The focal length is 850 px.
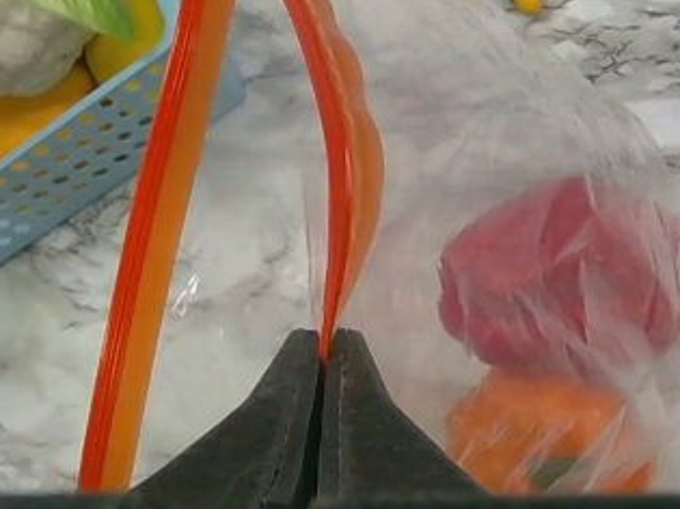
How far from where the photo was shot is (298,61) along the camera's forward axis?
0.455 meters

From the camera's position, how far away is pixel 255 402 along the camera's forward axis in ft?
0.364

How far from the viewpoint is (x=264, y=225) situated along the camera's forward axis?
1.465ft

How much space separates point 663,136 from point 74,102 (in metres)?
0.286

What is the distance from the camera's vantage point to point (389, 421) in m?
0.103

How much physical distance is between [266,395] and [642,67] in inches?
12.74

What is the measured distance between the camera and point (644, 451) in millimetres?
329

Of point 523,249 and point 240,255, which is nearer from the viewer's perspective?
point 523,249

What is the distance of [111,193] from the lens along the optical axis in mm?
491

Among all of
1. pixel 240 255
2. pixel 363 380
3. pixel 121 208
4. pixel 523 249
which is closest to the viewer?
pixel 363 380

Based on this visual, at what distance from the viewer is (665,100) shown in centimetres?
37.4

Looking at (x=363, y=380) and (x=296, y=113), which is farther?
(x=296, y=113)

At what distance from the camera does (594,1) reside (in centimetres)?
39.6

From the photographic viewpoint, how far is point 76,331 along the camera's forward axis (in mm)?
484

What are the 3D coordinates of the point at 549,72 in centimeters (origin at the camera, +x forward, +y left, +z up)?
(39.6, -9.9, 8.6)

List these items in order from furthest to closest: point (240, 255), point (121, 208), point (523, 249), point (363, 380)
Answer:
1. point (121, 208)
2. point (240, 255)
3. point (523, 249)
4. point (363, 380)

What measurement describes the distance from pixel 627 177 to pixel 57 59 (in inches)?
10.53

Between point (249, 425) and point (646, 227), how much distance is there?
0.269 m

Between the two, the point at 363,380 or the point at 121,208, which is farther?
the point at 121,208

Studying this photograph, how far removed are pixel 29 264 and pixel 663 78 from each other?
1.200 ft

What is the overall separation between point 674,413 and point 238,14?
1.021 ft

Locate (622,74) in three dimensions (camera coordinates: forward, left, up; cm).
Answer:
(38.4, -13.0, 8.3)

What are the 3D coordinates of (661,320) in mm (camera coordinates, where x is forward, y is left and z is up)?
(328, -126, -26)
